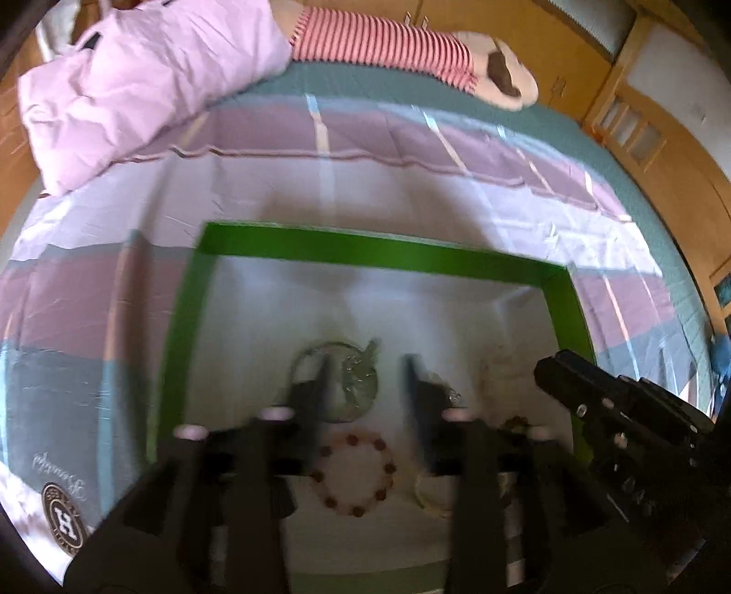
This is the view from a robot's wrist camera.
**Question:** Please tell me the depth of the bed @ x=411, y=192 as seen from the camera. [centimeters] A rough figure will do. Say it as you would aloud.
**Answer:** Thirty-one centimetres.

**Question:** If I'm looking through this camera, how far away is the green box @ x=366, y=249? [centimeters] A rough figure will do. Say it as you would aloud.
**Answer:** Eighteen centimetres.

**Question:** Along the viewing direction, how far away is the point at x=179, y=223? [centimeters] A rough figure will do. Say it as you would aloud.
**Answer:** Twenty-three centimetres.

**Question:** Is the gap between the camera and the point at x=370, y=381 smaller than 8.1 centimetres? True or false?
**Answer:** False.

